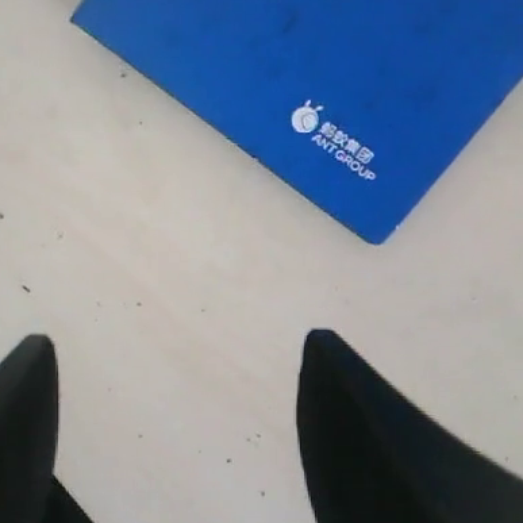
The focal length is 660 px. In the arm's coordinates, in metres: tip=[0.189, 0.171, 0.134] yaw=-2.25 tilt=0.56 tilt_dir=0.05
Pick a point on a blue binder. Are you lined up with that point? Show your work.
Blue binder: at (349, 39)
Where the gripper would land: (314, 305)
Error right in the picture ~ 0.014 m
Error up in the picture ~ 0.097 m
Picture right, in the arm's axes = (cos(yaw), sin(yaw)) = (cos(-2.25), sin(-2.25)) = (-0.628, -0.778)
Picture up, in the arm's axes = (-sin(yaw), cos(yaw)) = (0.778, -0.628)
Move = error right * picture right + error up * picture up = 0.014 * (-0.628, -0.778) + 0.097 * (0.778, -0.628) = (0.067, -0.072) m
Target = tip + move = (0.189, 0.171) + (0.067, -0.072) = (0.256, 0.099) m
Length of the move = sqrt(0.067**2 + (-0.072)**2) = 0.098 m
Lined up (within 0.02 m)? 0.098 >= 0.02, so no
